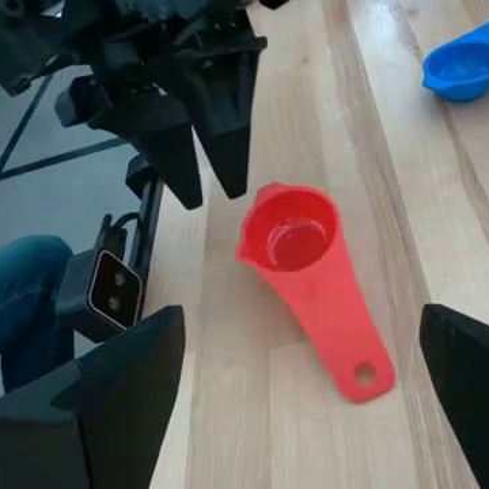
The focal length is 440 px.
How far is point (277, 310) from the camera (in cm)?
26.1
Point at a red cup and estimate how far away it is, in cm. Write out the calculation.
Location: (291, 246)
Opposite edges: (258, 195), (395, 372)
Span in pixels = √((395 - 258)² + (372 - 195)²) = 224 px
Actual span ≈ 13.0 cm
Distance = focal length × actual span / span in pixels = 440 × 13.0 / 224 = 25.5 cm
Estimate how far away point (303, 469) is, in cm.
20.6
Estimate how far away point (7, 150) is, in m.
2.185
